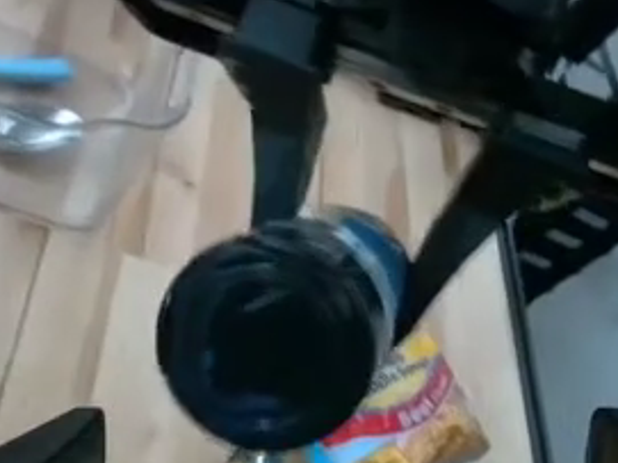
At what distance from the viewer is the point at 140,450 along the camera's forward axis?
37.7 centimetres

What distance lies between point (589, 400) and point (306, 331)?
6.815 ft

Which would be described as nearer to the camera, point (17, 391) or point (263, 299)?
point (263, 299)

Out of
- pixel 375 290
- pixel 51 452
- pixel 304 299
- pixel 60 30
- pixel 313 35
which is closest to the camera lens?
pixel 51 452

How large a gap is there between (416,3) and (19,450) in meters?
0.153

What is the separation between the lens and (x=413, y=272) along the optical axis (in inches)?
8.26

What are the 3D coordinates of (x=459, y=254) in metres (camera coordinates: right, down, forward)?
(0.042, 0.007, 0.207)

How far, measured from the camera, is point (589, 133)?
0.207m

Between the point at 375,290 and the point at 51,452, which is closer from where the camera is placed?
the point at 51,452

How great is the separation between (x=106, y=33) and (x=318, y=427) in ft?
1.549

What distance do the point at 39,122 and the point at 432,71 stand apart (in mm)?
336

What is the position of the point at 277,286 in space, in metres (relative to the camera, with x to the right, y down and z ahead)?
(-0.006, 0.010, 0.138)

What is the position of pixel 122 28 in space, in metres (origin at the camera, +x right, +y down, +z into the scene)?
(-0.139, -0.150, 0.561)

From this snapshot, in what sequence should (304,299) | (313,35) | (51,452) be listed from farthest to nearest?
(313,35)
(304,299)
(51,452)

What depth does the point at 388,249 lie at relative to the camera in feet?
0.647

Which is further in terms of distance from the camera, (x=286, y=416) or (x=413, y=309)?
(x=413, y=309)

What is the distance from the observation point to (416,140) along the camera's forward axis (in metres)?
0.682

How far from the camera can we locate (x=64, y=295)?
408 millimetres

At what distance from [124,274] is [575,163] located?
301 millimetres

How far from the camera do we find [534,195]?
0.651ft

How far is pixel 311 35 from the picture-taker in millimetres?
206

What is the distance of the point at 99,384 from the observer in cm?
38.7

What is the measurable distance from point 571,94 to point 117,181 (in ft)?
1.079
